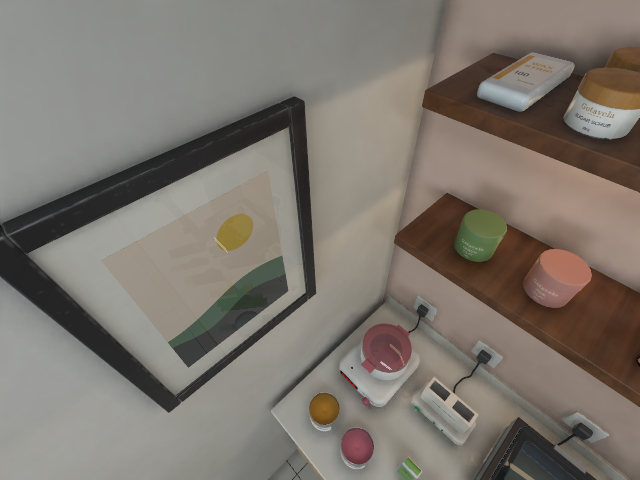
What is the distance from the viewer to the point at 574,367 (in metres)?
0.883

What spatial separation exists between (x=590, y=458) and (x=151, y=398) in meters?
1.234

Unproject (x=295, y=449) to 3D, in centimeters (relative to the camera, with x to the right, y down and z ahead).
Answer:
(-13.1, 112.2, 180.0)

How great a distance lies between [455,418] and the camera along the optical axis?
99.8 centimetres

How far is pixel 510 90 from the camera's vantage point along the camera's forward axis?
473 millimetres

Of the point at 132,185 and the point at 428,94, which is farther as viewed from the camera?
the point at 428,94

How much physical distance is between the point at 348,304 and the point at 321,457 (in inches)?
18.74

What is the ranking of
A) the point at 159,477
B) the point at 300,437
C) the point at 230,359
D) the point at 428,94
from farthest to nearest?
the point at 300,437, the point at 159,477, the point at 230,359, the point at 428,94

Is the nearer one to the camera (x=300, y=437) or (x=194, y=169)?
(x=194, y=169)

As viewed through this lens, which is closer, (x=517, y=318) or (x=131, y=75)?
(x=131, y=75)

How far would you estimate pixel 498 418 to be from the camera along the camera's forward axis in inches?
43.26

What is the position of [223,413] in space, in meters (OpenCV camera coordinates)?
(-0.270, 0.485, 0.940)

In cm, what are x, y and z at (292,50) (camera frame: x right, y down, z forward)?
(-3.8, -26.4, 46.9)

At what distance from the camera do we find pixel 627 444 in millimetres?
888

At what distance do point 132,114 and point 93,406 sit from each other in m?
0.498

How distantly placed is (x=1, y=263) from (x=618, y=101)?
2.276 ft

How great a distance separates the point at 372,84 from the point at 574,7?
0.322 m

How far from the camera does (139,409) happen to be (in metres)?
0.664

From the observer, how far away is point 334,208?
2.525ft

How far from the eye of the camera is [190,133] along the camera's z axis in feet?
1.410

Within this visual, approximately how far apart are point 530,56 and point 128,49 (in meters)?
0.587

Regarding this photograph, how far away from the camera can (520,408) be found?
1.117m

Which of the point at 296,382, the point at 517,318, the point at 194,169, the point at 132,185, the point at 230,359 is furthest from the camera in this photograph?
the point at 296,382
